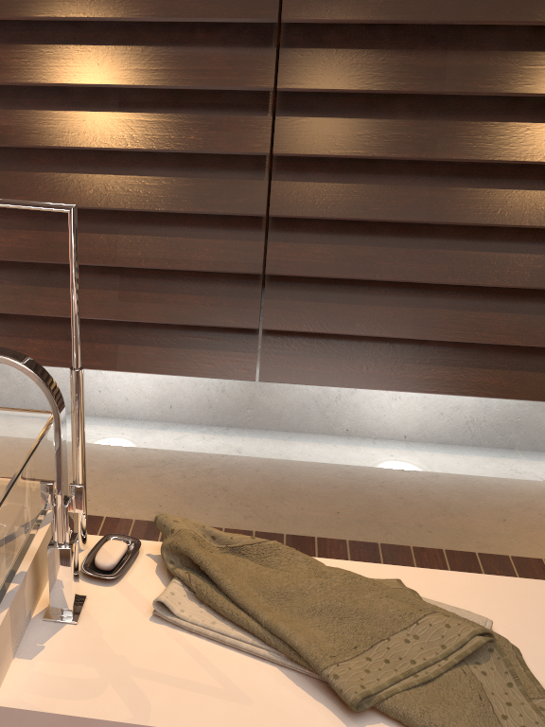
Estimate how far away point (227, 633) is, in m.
1.06
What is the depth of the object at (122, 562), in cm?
119.4
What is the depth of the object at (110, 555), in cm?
119.1
